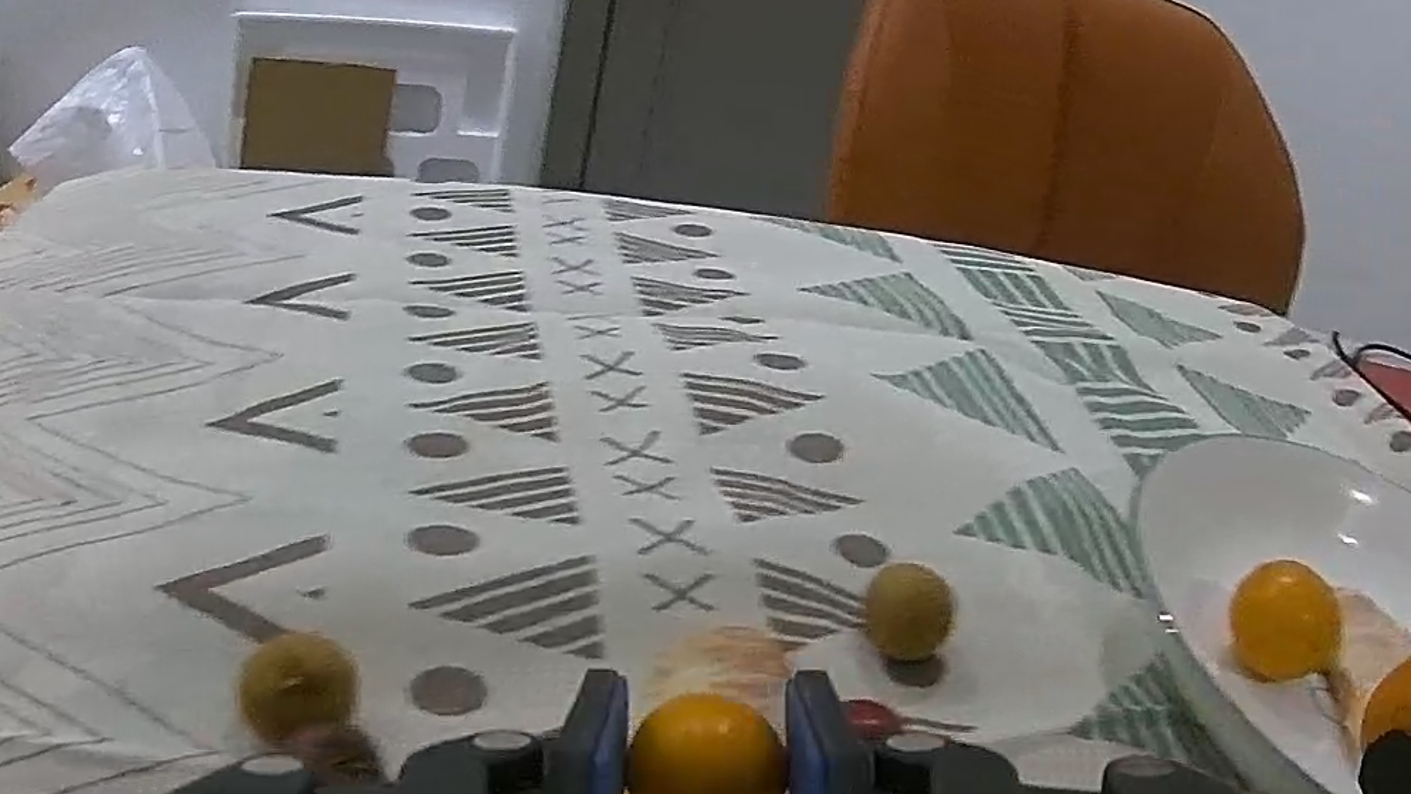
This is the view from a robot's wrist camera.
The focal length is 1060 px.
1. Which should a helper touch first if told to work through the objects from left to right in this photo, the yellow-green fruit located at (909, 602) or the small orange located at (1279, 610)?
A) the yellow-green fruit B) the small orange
A
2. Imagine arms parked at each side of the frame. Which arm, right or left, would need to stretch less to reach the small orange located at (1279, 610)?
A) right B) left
A
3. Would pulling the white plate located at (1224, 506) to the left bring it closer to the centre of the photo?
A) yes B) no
A
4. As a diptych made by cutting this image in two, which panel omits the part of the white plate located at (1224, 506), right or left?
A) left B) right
A
